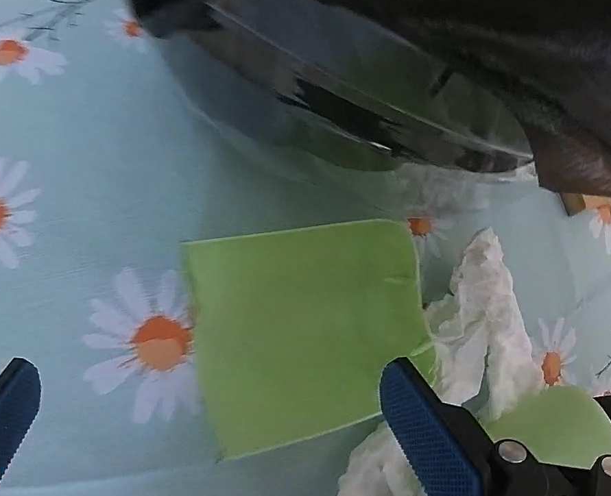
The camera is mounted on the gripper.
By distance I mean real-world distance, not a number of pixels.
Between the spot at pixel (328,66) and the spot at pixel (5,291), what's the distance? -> 15.0 cm
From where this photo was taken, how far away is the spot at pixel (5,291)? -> 14.1 cm
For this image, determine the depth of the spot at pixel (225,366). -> 15.6 cm
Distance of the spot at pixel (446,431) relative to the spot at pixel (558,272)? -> 18.7 cm
